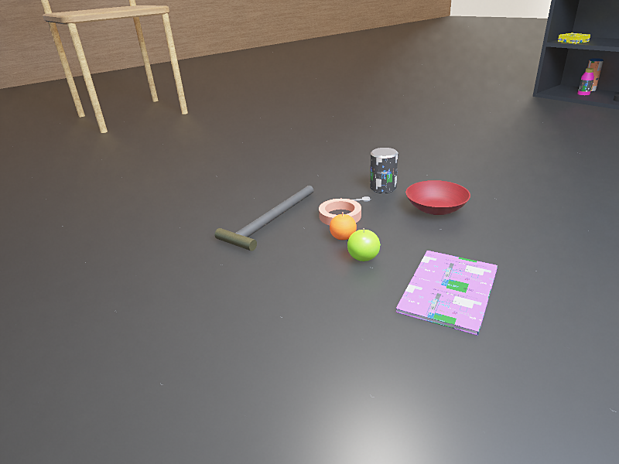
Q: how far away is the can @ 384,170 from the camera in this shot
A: 118.0 cm.
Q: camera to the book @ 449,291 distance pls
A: 82.0 cm.
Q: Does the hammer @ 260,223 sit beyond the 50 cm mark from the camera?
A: Yes.
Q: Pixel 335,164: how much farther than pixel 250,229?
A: 38.0 cm.
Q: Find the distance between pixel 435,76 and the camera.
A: 247.2 cm.
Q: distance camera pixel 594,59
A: 189.7 cm.
